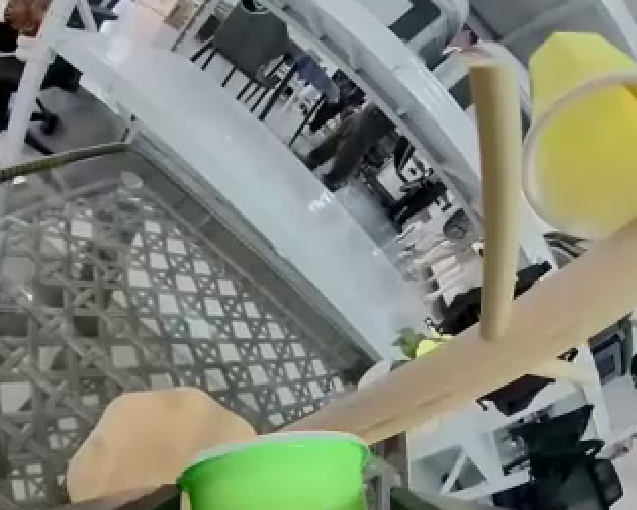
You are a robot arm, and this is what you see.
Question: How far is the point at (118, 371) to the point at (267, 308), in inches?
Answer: Around 9.1 inches.

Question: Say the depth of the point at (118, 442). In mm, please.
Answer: Around 144 millimeters.

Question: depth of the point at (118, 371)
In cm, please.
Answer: Around 19.8 centimeters.

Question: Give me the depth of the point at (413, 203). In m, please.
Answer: Around 5.160 meters.

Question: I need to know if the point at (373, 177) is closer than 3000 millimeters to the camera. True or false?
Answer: False.

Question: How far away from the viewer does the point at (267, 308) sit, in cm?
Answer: Around 41.1 centimeters.

